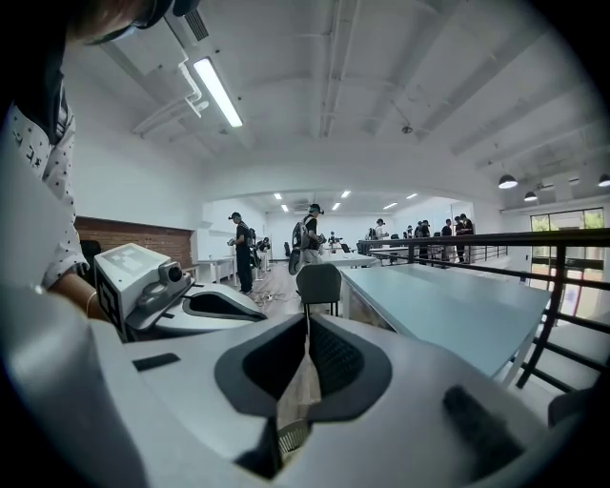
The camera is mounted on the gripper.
**What distance separates the spot at pixel column 280, row 124 from the camera?**
about 7.9 ft

**i need the depth for the spot at pixel column 205, row 305**
about 0.5 ft

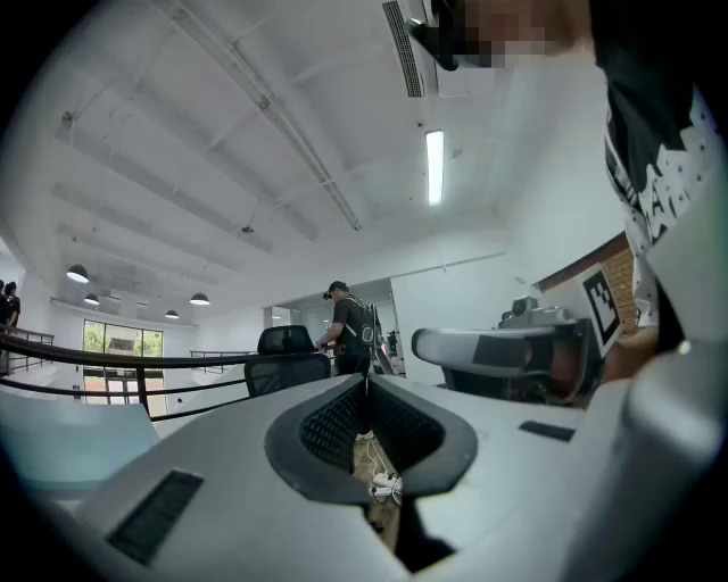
**What distance separates the spot at pixel column 217, row 205 from the camera?**
about 8.5 ft

**i need the depth for the spot at pixel column 440, row 310**
about 9.6 ft

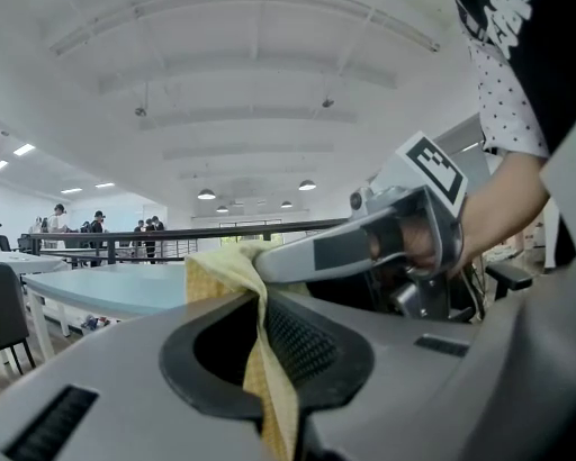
**What distance separates the spot at pixel column 149, row 135 from the camera?**
about 9.8 ft

**i need the depth for the spot at pixel column 303, row 146**
about 16.4 ft

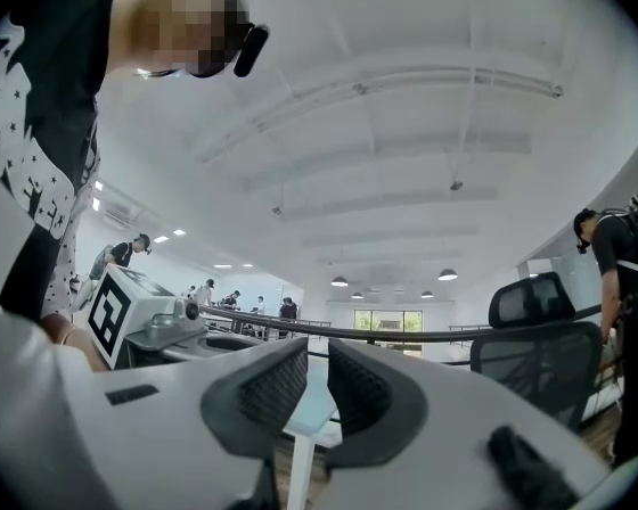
**What distance separates the spot at pixel column 311, row 189 from the camera?**
about 12.0 ft

**i need the depth for the spot at pixel column 269, row 137**
about 7.8 ft

